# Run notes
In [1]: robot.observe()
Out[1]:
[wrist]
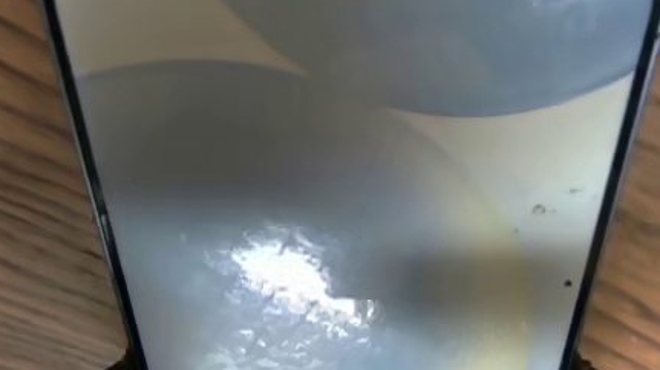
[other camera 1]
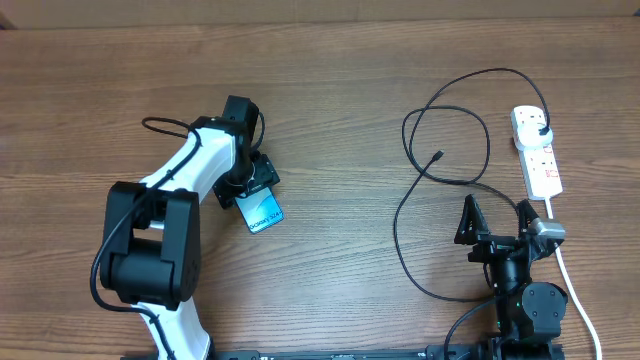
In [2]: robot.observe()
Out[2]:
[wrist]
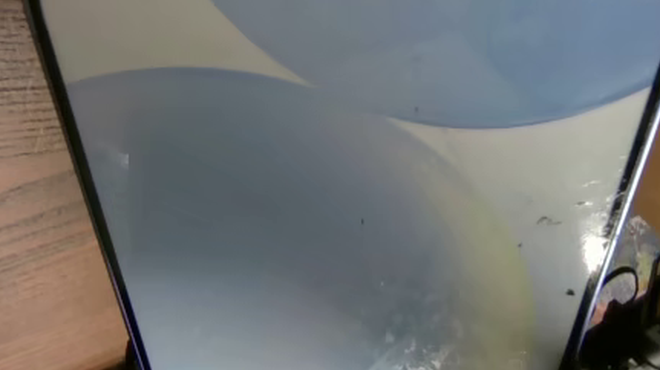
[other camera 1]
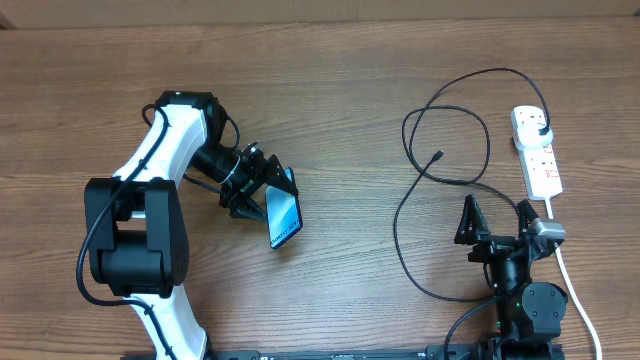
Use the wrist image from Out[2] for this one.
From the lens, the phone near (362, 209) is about 7 cm away.
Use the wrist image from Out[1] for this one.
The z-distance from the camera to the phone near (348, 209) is 7 cm.
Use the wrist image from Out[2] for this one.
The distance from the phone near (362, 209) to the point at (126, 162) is 3 cm.
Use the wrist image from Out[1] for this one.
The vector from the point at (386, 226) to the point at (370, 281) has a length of 1 cm.
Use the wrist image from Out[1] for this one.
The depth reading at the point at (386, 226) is 7 cm.
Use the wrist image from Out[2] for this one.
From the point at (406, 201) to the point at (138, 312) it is 5 cm.
